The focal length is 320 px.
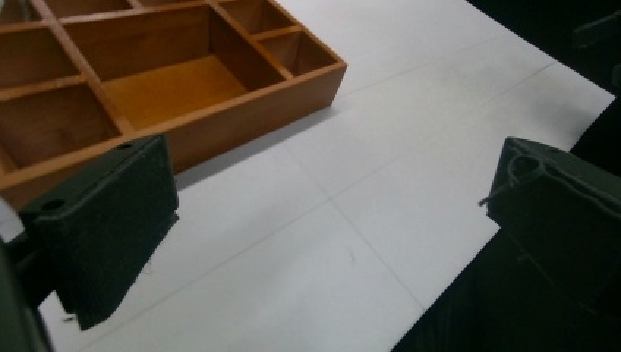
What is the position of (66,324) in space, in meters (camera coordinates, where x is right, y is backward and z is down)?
(-0.129, -0.166, 0.078)

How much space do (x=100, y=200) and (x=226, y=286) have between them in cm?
15.2

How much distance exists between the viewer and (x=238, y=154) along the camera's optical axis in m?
0.262

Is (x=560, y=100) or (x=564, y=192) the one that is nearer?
(x=564, y=192)

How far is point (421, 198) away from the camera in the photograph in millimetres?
286

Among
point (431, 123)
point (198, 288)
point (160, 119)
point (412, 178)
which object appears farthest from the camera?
point (431, 123)

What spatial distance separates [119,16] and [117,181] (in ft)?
0.818

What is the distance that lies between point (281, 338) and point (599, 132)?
534mm

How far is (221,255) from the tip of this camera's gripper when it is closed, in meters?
0.132

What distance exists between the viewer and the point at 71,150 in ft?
0.741

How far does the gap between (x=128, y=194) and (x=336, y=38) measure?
395mm

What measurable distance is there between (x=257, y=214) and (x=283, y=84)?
0.341 feet

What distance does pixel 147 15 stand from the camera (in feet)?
0.863

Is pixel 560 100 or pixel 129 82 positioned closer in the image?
pixel 129 82

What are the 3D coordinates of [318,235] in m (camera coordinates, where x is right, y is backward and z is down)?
(0.006, -0.237, 0.044)

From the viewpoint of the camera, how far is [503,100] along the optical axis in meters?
0.430

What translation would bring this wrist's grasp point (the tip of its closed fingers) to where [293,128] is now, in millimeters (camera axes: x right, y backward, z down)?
(-21, -188, -40)

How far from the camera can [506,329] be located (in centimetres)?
23.7

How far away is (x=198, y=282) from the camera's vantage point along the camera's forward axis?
19.6 centimetres

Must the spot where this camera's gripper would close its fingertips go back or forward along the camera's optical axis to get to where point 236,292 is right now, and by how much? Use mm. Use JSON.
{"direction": "forward", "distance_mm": 90}

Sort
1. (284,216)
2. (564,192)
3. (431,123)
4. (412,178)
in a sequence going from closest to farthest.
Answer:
(564,192) < (284,216) < (412,178) < (431,123)

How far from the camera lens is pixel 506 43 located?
54.2 centimetres

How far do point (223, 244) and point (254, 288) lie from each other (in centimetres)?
3.6

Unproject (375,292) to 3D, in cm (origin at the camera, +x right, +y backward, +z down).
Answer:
(4.5, -22.2, 8.1)

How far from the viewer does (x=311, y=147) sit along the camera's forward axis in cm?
28.8

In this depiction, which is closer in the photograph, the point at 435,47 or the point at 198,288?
the point at 198,288

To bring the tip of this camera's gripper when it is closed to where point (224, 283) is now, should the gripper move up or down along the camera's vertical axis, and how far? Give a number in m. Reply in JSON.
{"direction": "down", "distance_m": 0.072}
